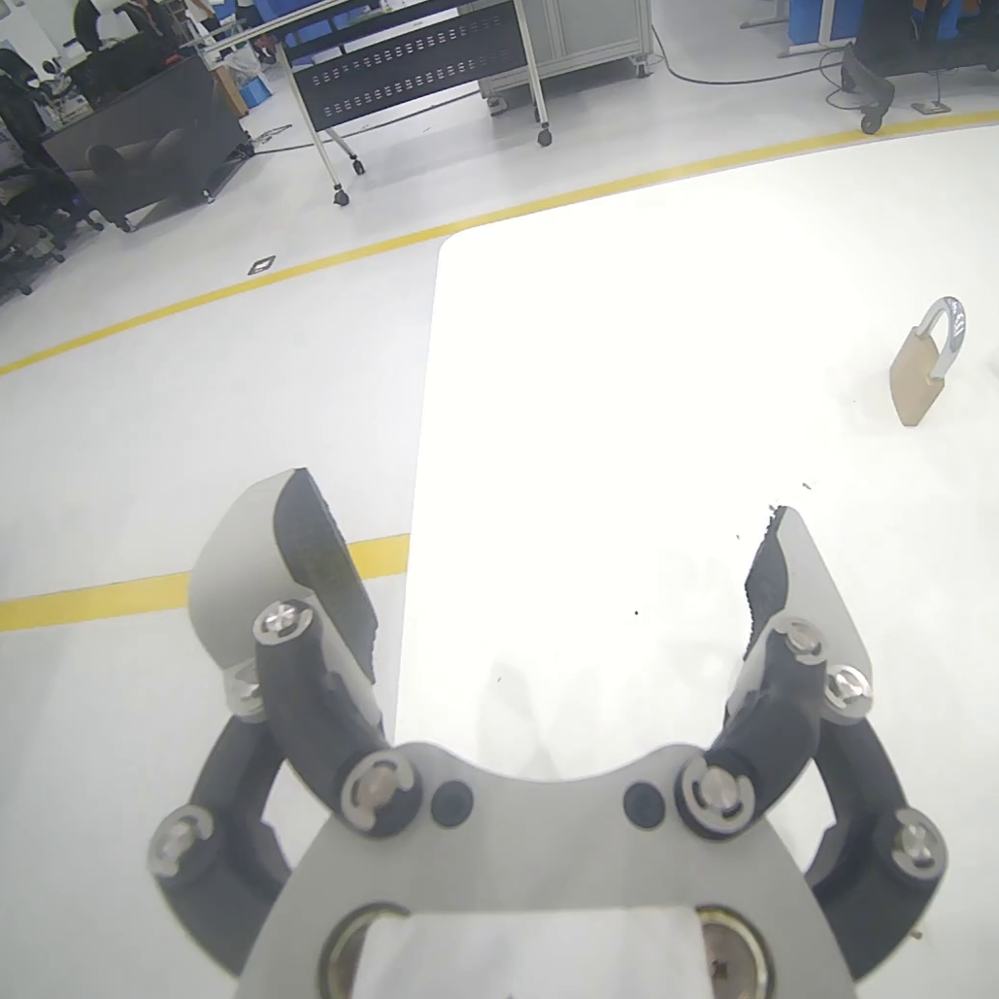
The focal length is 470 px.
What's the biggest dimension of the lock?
Somewhere around 6.5 centimetres.

